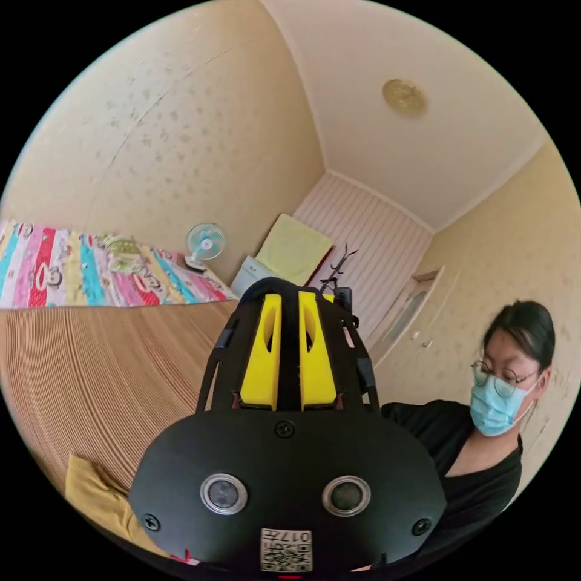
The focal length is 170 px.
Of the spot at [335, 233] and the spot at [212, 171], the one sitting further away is the spot at [335, 233].
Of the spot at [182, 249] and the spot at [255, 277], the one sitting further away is the spot at [255, 277].
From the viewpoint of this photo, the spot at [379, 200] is 2.7 m away.
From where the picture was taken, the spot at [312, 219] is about 3.0 m away.
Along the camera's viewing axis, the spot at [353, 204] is 2.8 m out.
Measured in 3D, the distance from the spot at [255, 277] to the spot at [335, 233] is 1.6 m.
